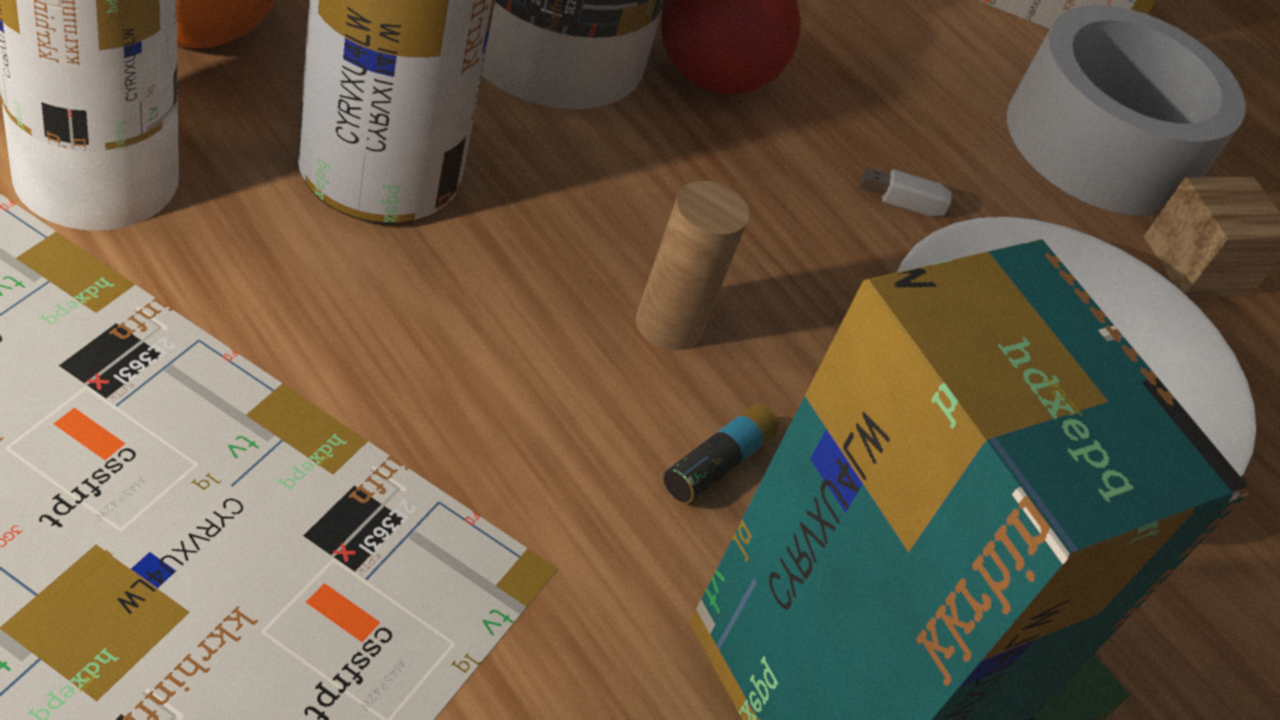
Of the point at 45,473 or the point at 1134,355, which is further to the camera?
the point at 45,473

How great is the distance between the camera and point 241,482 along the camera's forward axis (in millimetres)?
475

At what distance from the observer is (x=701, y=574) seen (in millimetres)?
494

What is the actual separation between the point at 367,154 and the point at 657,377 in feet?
0.453

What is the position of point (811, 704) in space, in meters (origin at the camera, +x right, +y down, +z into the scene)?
(0.051, 0.102, 0.420)

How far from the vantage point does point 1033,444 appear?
330mm

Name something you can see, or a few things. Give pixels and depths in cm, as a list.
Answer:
- cylinder (691, 264): 52.3 cm
- block (1217, 236): 63.0 cm

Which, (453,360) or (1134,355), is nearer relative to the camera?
(1134,355)

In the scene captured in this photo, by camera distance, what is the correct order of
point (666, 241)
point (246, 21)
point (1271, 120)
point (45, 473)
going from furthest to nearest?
point (1271, 120) > point (246, 21) > point (666, 241) > point (45, 473)

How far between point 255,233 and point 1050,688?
1.090 feet

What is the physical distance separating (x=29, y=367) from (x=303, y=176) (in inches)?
5.22

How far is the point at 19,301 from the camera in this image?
19.74 inches

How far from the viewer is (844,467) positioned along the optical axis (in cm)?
37.9

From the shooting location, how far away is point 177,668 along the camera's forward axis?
1.405ft

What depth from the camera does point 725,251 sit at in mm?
520

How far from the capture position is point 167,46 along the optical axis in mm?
494

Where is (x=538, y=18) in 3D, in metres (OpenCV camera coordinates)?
(-0.043, -0.145, 0.603)

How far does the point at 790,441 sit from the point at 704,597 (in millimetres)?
89
